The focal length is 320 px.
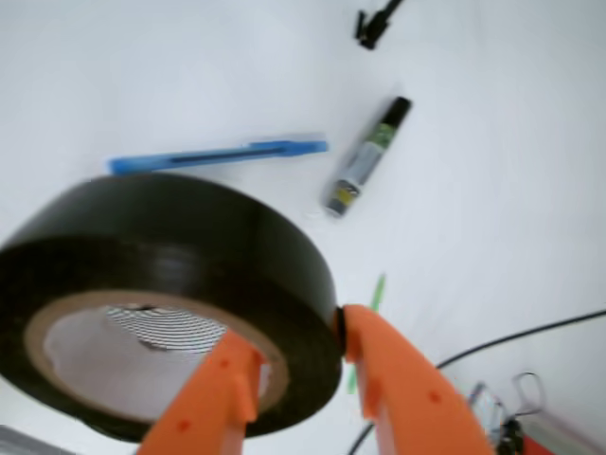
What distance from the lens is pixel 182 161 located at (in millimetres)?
196

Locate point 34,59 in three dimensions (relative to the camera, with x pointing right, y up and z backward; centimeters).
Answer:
(-13.1, 8.2, -14.9)

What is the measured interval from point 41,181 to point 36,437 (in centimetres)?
15.5

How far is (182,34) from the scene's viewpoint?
0.603 feet

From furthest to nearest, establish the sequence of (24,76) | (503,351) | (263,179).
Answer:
(503,351) > (263,179) > (24,76)

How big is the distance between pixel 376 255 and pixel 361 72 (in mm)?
171

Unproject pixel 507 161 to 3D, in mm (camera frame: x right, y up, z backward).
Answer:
(250, 93, -419)

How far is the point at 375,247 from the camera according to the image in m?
0.33

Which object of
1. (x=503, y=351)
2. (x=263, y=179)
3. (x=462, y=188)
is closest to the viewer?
(x=263, y=179)

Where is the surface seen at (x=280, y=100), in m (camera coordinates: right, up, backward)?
(-0.023, 0.094, -0.229)

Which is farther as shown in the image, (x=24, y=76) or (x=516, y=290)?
(x=516, y=290)

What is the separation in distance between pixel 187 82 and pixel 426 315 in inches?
14.84

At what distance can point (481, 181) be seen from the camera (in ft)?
1.37

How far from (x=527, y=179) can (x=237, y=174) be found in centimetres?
39.1

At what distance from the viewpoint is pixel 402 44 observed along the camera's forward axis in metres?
0.29

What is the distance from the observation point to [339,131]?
26.7 cm

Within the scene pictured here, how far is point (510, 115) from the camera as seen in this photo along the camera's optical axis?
0.38 meters

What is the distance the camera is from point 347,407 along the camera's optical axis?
373 millimetres

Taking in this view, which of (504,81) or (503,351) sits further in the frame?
(503,351)

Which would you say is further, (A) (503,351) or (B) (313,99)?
(A) (503,351)

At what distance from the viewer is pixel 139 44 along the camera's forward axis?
6.80 inches

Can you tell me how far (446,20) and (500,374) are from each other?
26.00 inches

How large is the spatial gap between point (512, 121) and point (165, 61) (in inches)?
14.99
